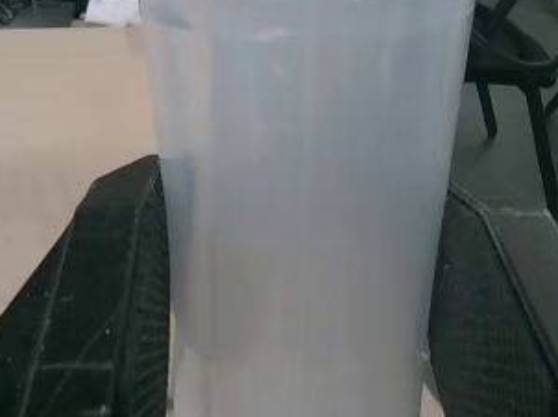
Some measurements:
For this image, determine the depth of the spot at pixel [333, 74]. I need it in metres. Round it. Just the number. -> 0.08
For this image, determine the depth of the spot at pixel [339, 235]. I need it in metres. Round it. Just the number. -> 0.08
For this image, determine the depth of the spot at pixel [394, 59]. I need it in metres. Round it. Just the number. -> 0.08
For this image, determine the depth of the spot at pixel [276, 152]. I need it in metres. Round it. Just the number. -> 0.08
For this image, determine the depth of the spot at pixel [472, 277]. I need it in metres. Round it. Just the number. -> 0.08
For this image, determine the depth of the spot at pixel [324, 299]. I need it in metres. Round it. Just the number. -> 0.09
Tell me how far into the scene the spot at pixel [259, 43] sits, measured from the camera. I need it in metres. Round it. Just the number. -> 0.07
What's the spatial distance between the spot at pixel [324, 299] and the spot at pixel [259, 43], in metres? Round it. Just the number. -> 0.03
